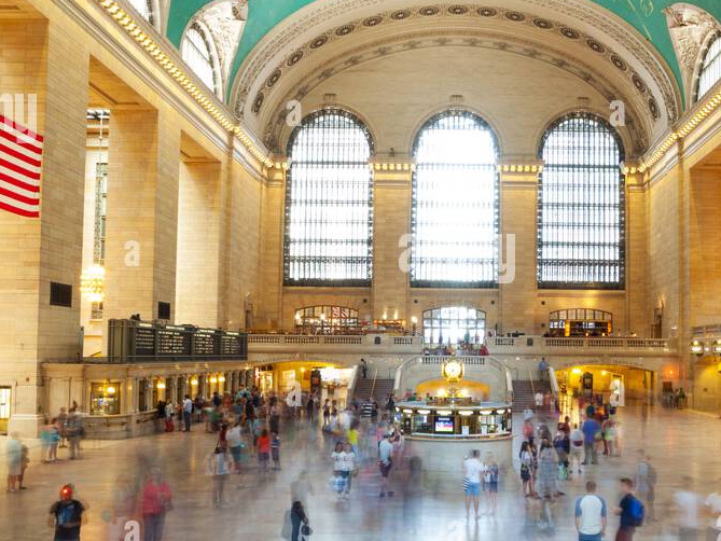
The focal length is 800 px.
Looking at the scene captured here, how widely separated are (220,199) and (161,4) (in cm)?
1049

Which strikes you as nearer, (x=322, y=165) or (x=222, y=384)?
(x=222, y=384)

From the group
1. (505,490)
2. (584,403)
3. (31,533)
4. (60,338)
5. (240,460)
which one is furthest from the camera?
(584,403)

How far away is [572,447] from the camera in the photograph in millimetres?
15685

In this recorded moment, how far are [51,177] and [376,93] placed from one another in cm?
2609

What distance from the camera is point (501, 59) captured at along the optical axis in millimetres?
44169

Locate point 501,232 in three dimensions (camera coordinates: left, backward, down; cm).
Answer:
(-794, -4422, -213)

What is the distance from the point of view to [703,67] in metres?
33.2

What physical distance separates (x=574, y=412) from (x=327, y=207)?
22.2 m

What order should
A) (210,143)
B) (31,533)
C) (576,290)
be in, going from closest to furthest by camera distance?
(31,533), (210,143), (576,290)

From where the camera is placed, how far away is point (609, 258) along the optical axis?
44.3 m

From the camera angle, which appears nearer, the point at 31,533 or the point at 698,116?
the point at 31,533

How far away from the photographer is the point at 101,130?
133ft

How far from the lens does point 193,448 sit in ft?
62.9

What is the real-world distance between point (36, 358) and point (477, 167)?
29854mm

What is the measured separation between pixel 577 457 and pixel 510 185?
2966 centimetres

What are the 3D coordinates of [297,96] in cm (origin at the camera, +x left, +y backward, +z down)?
(330, -4500, -950)

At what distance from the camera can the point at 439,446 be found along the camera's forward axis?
19115 mm

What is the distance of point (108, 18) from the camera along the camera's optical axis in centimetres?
2454

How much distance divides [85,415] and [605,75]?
108ft

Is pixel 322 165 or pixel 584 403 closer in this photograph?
pixel 584 403

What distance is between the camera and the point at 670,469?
15349 mm

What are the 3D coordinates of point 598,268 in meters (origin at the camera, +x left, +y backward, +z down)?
(-13.57, -44.26, -0.10)
